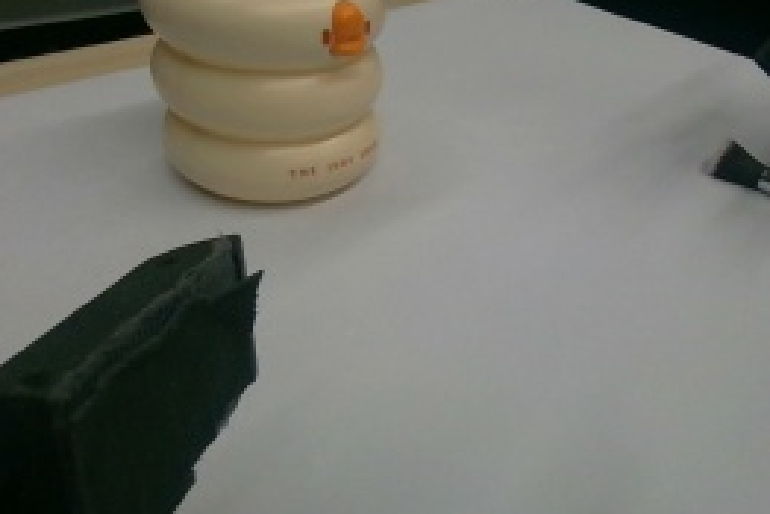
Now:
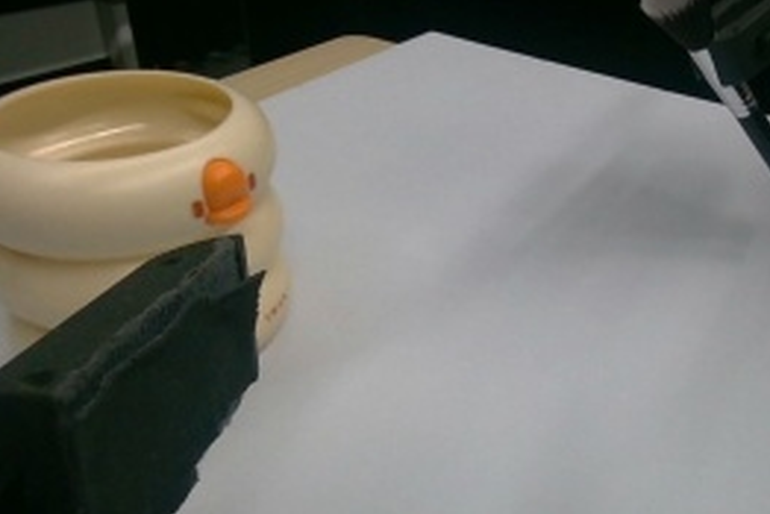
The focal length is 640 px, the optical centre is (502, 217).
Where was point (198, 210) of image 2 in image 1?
[326, 38]
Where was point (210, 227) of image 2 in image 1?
[332, 58]
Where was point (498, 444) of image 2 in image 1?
[540, 281]
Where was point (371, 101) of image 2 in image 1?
[457, 28]
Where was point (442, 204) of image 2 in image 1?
[512, 111]
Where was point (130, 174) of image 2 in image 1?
[279, 1]
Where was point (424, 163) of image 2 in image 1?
[500, 79]
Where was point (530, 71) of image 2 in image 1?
[605, 22]
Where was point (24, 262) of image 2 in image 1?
[188, 67]
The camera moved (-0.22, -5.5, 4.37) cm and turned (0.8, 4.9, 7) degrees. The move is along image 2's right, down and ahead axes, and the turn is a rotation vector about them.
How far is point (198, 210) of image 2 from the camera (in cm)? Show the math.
Match in image 1: (326, 38)
Lens distortion: small
With the camera's turn undone = (326, 38) rotated by (-0.8, -4.9, -7) degrees = (246, 69)
Shift in y = 69 - 210 = -141 px
Pixels from centre = 69 - 217 = -148 px
Depth = (focal length * move down - pixels from centre * move ahead) / shift = (640 * (-5.5) - (-148) * 4.37) / (-141) = (-3520 - (-646.76)) / (-141) = -2873.24 / (-141) = 20.4 cm
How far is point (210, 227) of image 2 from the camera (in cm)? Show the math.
Match in image 1: (332, 58)
Lens distortion: small
With the camera's turn undone = (332, 58) rotated by (-0.8, -4.9, -7) degrees = (254, 89)
Shift in y = 89 - 227 = -138 px
Pixels from centre = 89 - 217 = -128 px
Depth = (focal length * move down - pixels from centre * move ahead) / shift = (640 * (-5.5) - (-128) * 4.37) / (-138) = (-3520 - (-559.36)) / (-138) = -2960.64 / (-138) = 21.5 cm
